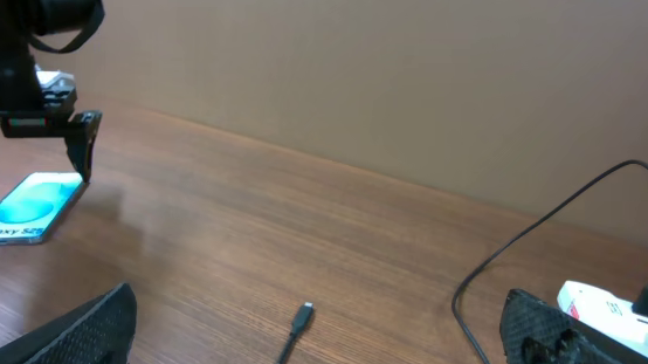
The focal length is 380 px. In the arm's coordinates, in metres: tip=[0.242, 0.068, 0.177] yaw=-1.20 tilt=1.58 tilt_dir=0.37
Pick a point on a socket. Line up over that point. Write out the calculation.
Socket: pixel (615, 314)
Spot straight below the gripper: below the image
Offset right in the image ≈ 0.261 m
Offset up in the image ≈ 0.159 m
Image right, in the arm's axes = (cos(yaw), sin(yaw)) = (cos(-1.20), sin(-1.20)) = (0.362, -0.932)
Image up, in the arm's axes = (-sin(yaw), cos(yaw)) = (0.932, 0.362)
Move = offset right × image right + offset up × image up = 0.261 × (0.362, -0.932) + 0.159 × (0.932, 0.362) = (0.243, -0.186) m
New position = tip + move = (0.242, 0.068) + (0.243, -0.186) = (0.485, -0.118) m
Length of the move = √(0.243² + (-0.186)²) = 0.306 m
Lined up before moving (within 0.02 m)? 0.306 ≥ 0.02, so no
